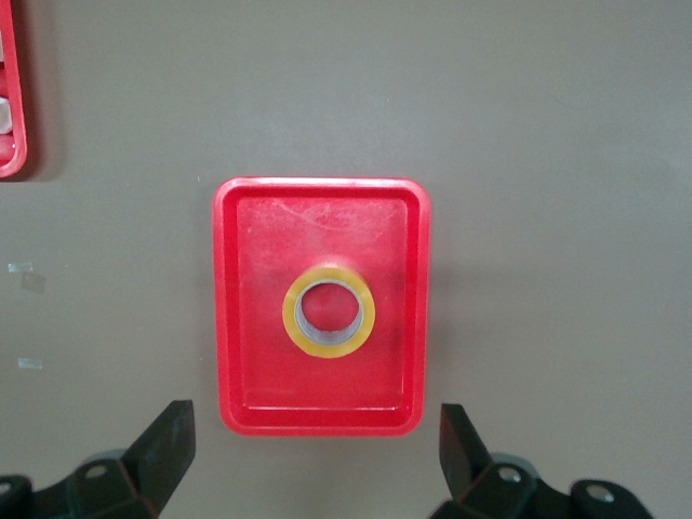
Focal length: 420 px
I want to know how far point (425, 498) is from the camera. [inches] Point (425, 498) sits about 23.3 in away.
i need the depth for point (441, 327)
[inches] Point (441, 327) sits about 22.0 in away.
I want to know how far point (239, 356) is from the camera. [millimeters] About 556 mm.
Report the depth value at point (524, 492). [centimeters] Approximately 9.8 cm.
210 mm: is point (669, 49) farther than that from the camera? yes
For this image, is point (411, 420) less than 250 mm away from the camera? no
